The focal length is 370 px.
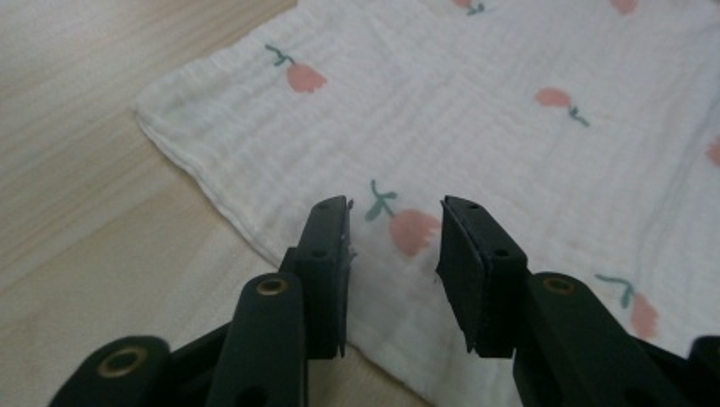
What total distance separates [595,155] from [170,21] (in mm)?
187

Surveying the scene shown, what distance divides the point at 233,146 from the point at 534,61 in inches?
5.76

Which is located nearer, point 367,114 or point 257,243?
point 257,243

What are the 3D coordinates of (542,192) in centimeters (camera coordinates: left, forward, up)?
(-7.2, 14.5, 0.5)

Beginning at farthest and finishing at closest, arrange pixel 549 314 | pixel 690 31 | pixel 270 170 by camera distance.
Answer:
1. pixel 690 31
2. pixel 270 170
3. pixel 549 314

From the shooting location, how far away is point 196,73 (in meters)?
0.142

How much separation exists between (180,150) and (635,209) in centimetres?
17.8

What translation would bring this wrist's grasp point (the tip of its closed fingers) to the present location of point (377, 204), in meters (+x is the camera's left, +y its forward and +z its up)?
(0.003, 0.017, 0.007)

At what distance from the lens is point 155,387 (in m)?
0.050

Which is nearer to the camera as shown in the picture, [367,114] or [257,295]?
[257,295]

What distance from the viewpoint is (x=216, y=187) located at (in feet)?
0.403

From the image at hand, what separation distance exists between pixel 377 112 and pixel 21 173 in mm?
121

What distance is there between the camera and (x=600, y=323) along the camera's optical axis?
0.192 feet

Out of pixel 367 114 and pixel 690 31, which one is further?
pixel 690 31

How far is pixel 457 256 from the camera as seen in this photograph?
0.087 m

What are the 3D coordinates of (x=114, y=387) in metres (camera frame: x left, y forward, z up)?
(0.033, 0.049, -0.025)

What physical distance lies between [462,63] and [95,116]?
0.151 meters

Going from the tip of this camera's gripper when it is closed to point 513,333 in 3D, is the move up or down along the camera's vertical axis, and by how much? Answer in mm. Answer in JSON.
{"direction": "down", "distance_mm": 19}

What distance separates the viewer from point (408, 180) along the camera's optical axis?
13.7cm

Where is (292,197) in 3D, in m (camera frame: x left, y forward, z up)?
(0.023, 0.126, 0.002)

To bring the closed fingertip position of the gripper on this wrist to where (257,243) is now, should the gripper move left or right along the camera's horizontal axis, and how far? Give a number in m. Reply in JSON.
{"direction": "left", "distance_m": 0.042}

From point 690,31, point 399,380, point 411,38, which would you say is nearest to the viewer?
point 399,380

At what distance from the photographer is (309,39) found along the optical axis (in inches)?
6.36

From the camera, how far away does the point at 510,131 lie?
153 millimetres

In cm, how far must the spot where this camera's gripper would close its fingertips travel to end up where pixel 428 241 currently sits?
2.1

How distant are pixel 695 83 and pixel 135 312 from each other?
0.900ft

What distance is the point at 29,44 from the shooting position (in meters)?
0.135
